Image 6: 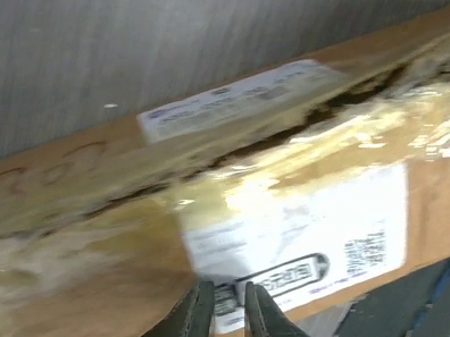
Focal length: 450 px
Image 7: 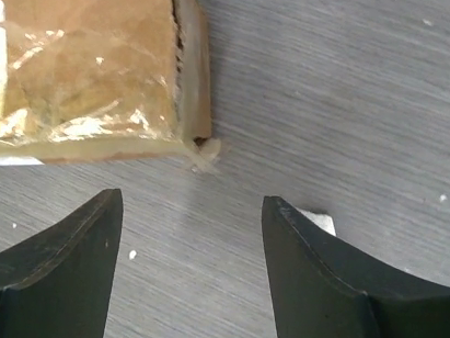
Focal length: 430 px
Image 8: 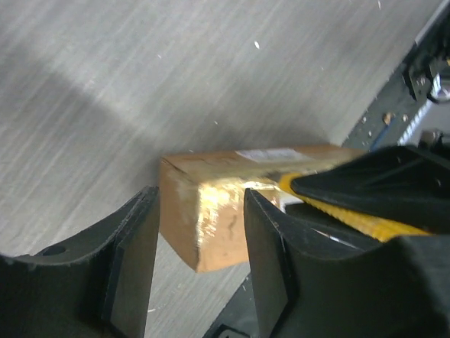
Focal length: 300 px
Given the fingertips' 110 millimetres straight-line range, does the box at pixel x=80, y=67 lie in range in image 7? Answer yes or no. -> yes
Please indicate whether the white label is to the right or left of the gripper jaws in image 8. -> right
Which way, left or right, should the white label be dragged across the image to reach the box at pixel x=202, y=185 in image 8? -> left
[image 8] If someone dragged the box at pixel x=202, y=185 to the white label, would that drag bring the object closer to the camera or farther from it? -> farther
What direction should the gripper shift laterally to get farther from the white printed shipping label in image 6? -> left
